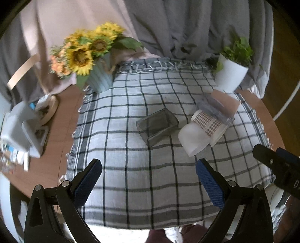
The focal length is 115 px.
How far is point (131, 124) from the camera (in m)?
0.337
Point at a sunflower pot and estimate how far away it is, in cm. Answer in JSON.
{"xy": [97, 74], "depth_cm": 34.8}
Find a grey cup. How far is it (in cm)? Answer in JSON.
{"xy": [157, 125], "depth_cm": 33.1}
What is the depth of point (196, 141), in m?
0.232
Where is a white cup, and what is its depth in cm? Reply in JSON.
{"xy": [193, 138], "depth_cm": 24.0}
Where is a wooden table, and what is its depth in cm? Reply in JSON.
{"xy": [62, 130], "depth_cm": 34.3}
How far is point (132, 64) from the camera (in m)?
0.474
